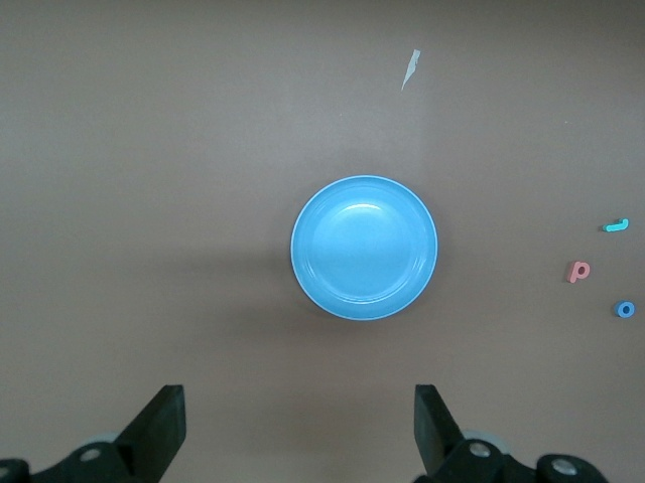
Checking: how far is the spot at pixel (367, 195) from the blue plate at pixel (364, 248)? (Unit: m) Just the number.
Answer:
0.072
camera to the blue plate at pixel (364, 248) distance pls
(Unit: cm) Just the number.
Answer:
54.0
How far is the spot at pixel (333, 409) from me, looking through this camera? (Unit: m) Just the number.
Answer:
0.579
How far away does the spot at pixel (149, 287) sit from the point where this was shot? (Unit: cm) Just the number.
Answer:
54.2
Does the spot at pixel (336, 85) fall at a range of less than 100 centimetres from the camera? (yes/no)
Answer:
Yes
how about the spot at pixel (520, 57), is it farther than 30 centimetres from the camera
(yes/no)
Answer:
Yes
